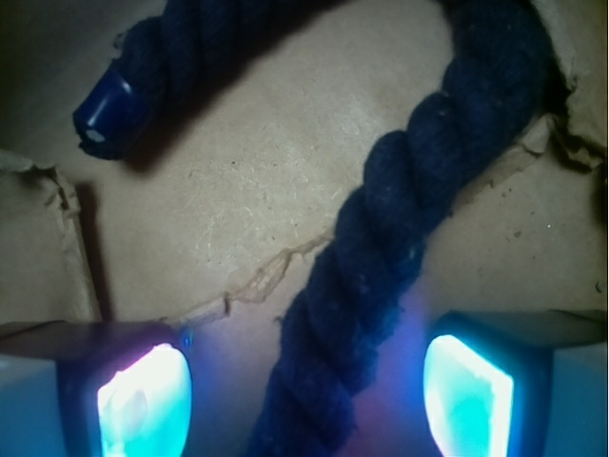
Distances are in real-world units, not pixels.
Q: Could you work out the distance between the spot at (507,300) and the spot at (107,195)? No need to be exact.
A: 0.09 metres.
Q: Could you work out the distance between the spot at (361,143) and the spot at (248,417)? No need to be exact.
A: 0.06 metres.
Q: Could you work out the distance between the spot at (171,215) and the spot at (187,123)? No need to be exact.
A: 0.02 metres.
